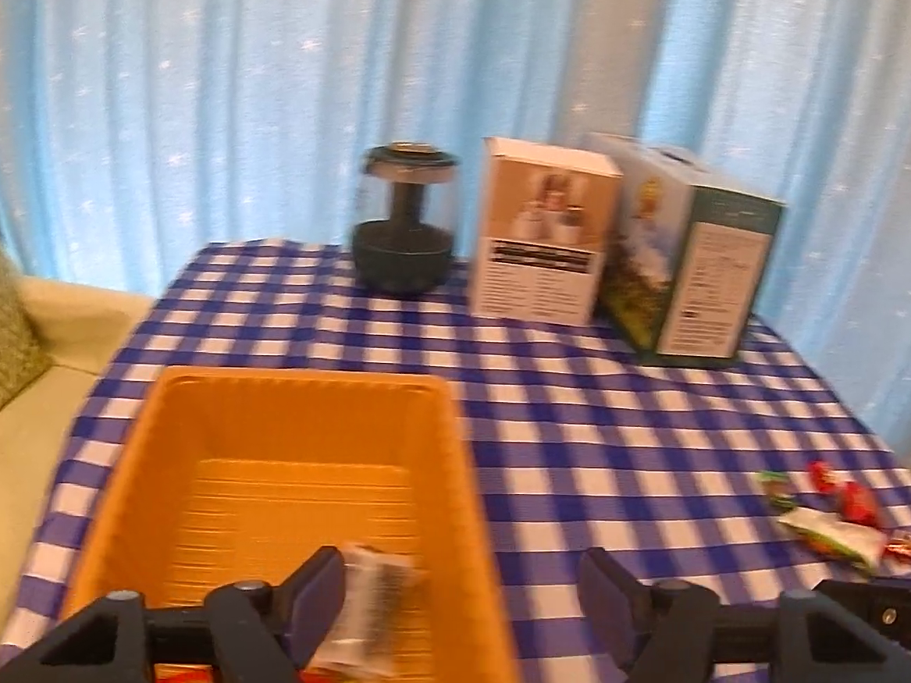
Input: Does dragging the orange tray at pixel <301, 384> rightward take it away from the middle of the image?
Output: no
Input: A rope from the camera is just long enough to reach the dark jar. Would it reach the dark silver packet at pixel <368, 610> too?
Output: yes
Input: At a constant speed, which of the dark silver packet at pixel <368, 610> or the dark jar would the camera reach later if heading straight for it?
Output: the dark jar
